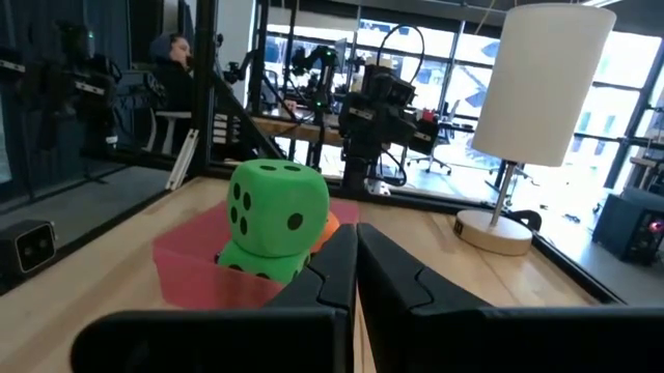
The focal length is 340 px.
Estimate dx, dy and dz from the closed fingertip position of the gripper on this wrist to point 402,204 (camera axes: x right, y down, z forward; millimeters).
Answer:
(156, 25, 670)

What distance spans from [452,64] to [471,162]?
1.159 m

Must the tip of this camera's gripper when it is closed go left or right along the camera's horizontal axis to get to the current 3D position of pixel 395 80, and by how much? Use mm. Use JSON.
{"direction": "right", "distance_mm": 109}

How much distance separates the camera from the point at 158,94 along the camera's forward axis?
958mm

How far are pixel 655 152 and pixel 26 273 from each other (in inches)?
192.80

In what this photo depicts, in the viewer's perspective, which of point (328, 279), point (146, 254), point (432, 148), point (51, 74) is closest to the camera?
point (328, 279)

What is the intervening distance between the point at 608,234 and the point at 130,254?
13.032 ft

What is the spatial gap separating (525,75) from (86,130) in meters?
0.918

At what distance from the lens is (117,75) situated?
2.849 ft

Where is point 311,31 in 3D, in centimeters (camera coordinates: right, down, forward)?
(-21.5, -186.6, 407.5)

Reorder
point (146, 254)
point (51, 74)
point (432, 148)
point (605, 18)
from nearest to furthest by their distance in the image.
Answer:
point (146, 254) → point (605, 18) → point (432, 148) → point (51, 74)

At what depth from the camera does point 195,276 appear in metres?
0.330

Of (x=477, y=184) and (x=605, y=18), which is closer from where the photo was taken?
(x=605, y=18)

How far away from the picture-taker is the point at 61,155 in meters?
2.725

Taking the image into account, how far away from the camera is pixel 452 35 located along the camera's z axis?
12.672ft

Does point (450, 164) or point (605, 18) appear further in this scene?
point (450, 164)

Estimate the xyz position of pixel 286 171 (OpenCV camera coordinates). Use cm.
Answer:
(-4.0, -1.3, 31.9)

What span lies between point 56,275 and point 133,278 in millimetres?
80

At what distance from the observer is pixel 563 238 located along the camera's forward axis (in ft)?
10.881

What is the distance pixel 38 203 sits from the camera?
242.8cm

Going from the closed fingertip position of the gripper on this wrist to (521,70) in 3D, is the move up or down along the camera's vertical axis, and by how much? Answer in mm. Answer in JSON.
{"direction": "up", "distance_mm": 203}

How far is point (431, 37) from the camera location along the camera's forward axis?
390.7cm

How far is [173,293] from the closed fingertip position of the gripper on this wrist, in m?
0.313

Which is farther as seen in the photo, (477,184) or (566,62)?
(477,184)

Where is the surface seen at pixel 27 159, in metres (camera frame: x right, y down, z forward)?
(-2.200, -0.194, 2.435)

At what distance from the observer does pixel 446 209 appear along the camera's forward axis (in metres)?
0.779

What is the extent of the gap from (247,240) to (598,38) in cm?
56.9
